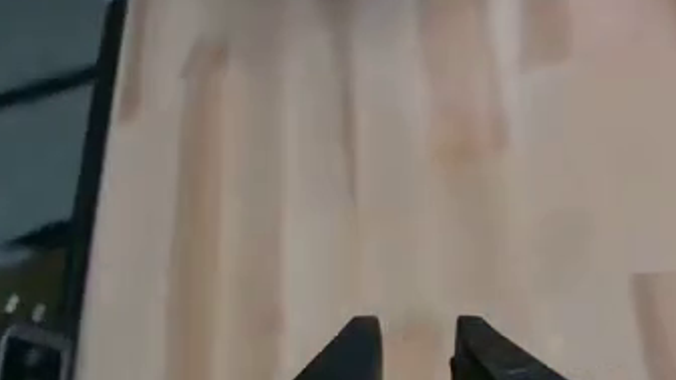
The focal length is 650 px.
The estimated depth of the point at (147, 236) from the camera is 41.8 cm.
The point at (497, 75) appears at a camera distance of 36.8 cm.
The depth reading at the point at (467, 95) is 36.9 cm.
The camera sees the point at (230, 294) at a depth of 37.3 cm.
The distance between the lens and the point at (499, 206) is 33.1 cm.
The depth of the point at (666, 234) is 29.2 cm.
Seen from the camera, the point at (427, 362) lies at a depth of 30.9 cm.
